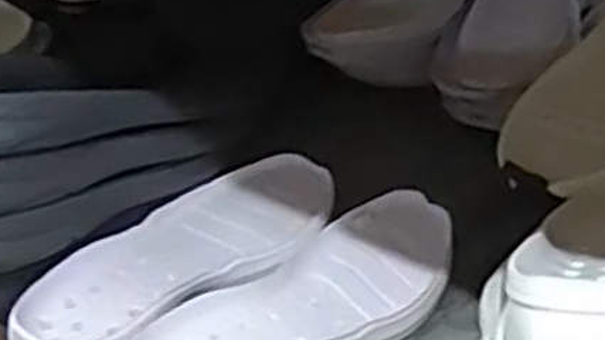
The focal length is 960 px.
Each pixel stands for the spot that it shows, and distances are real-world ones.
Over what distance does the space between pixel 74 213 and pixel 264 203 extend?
152 millimetres

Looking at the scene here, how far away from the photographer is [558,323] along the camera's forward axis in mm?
424

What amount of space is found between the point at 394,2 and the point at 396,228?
0.26 meters

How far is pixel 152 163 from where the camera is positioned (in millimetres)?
696

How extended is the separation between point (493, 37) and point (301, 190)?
24.7cm

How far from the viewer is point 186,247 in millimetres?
706

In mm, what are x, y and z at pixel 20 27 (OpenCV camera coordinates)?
(-290, -146, 976)

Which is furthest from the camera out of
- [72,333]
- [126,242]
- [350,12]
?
[350,12]

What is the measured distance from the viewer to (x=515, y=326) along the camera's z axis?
1.437 ft

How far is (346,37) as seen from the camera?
2.733ft

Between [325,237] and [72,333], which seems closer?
[72,333]

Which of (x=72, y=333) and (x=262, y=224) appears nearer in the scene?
(x=72, y=333)

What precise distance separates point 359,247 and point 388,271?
32 mm

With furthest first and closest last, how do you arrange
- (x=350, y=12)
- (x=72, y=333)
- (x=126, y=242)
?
(x=350, y=12), (x=126, y=242), (x=72, y=333)

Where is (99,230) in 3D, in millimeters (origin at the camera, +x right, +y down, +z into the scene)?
(-144, 43, 680)

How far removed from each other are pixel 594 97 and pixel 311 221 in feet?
0.74

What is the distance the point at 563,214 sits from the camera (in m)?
0.60

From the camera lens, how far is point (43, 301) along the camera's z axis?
0.64 m

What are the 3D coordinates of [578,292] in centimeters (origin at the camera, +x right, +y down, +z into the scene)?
(12.2, 5.4, 42.7)

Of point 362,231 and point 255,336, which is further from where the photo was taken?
point 362,231

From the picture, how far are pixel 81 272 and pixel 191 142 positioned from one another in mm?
126

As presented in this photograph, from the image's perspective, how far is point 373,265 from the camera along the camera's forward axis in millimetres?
676

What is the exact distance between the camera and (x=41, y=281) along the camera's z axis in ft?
2.11
